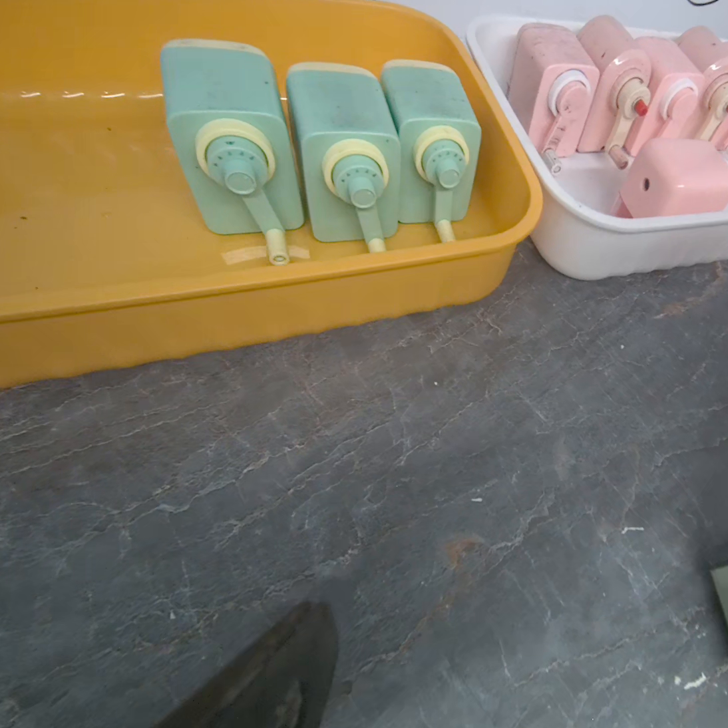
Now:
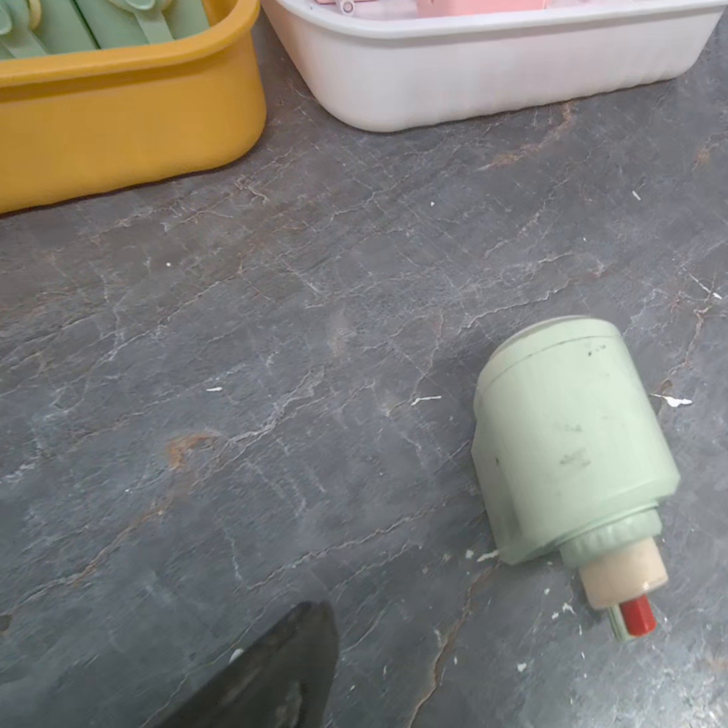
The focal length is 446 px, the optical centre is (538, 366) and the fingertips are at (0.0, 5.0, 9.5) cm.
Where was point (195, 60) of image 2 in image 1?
[499, 249]
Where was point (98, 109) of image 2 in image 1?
[429, 276]
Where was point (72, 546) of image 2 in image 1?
[388, 626]
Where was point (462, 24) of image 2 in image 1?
[677, 222]
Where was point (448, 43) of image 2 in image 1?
[659, 231]
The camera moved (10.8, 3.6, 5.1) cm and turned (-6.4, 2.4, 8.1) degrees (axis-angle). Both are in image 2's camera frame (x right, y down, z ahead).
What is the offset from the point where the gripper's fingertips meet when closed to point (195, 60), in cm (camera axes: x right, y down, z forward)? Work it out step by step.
Match in image 1: (499, 249)
Lens distortion: small
Without the rotation = (499, 249) rotated by (6.4, -2.4, -8.1) degrees = (458, 202)
Disparity in x = 458 - 195 = 263 px
Pixels from centre = 458 - 538 = -80 px
Depth = (focal length × move right - pixels from centre × move ahead) / disparity = (446 × 10.8 - (-80) × 5.1) / 263 = (4816.8 - (-408)) / 263 = 5224.8 / 263 = 19.9 cm
Right of the camera ≈ -15.3 cm
Down from the camera ≈ -12.8 cm
Offset = (right, down, depth) - fingertips = (-15.3, -12.8, 19.9) - (0.0, 5.0, 9.5) = (-15.3, -17.8, 10.4) cm
Between the fingers? no
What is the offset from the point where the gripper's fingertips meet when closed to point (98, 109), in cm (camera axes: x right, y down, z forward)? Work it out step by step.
Match in image 1: (429, 276)
Lens distortion: small
Without the rotation = (429, 276) rotated by (6.4, -2.4, -8.1) degrees = (390, 240)
Disparity in x = 390 - 98 = 292 px
Pixels from centre = 390 - 538 = -148 px
Depth = (focal length × move right - pixels from centre × move ahead) / disparity = (446 × 10.8 - (-148) × 5.1) / 292 = (4816.8 - (-754.8)) / 292 = 5571.6 / 292 = 19.1 cm
Right of the camera ≈ -18.9 cm
Down from the camera ≈ -10.4 cm
Offset = (right, down, depth) - fingertips = (-18.9, -10.4, 19.1) - (0.0, 5.0, 9.5) = (-18.9, -15.4, 9.6) cm
Between the fingers? no
